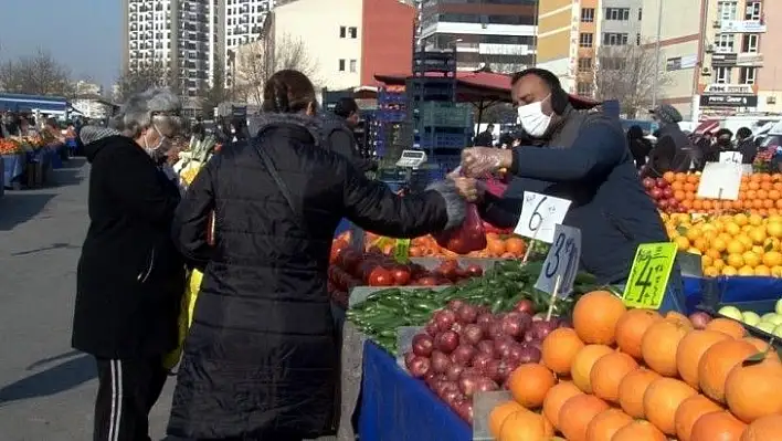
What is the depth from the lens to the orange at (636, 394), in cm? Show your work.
Edges: (647, 369), (628, 414)
Actual size parallel to the image plane ≈ 12.7 cm
Size in pixels = √((647 - 628)² + (414 - 369)²) = 49 px
Focal length ≈ 910 px
Distance from the camera = focal length · actual size / size in pixels = 910 · 12.7 / 49 = 235.9 cm
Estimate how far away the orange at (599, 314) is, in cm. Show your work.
Edges: (599, 290), (599, 344)
Actual size parallel to the image plane ≈ 16.1 cm
Size in pixels = 344 - 290 = 54 px
Distance from the camera = focal length · actual size / size in pixels = 910 · 16.1 / 54 = 271.3 cm
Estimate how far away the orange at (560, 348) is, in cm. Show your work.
Edges: (572, 328), (550, 369)
Actual size parallel to the image plane ≈ 14.1 cm
Size in pixels = √((572 - 550)² + (369 - 328)²) = 47 px
Distance from the camera = focal length · actual size / size in pixels = 910 · 14.1 / 47 = 273.0 cm
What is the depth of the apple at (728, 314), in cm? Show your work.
Edges: (718, 310), (742, 317)
Actual size parallel to the image plane ≈ 12.6 cm
Size in pixels = √((742 - 718)² + (317 - 310)²) = 25 px
Distance from the camera = focal length · actual size / size in pixels = 910 · 12.6 / 25 = 458.6 cm
